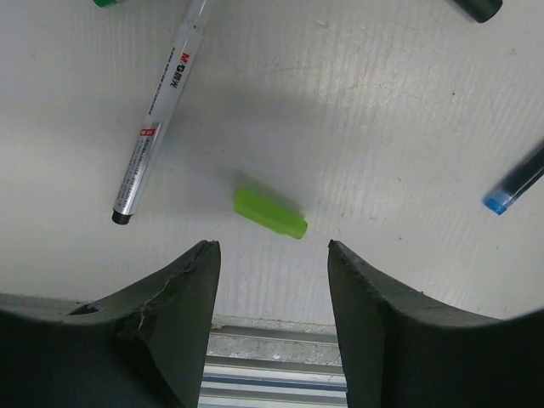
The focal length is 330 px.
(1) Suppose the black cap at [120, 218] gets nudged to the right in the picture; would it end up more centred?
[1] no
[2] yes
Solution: 2
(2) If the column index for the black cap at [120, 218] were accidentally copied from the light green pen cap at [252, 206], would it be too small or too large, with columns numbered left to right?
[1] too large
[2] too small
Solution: 1
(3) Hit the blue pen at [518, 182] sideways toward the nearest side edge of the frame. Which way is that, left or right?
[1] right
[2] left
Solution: 1
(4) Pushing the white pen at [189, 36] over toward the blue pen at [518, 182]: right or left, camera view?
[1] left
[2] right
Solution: 2
